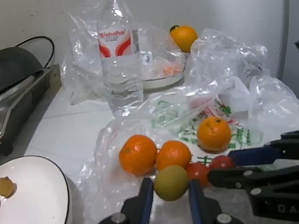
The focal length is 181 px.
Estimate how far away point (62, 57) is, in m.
0.50
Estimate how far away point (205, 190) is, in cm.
18.0
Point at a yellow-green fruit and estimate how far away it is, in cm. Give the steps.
Position in the image: (171, 182)
Endpoints: (165, 167), (178, 199)
Apparent span = √((178 - 165)² + (199 - 167)²) = 35 px
True span ≈ 2.3 cm
Depth = focal length × true span / apparent span = 181 × 2.3 / 35 = 11.9 cm
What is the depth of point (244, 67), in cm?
26.3
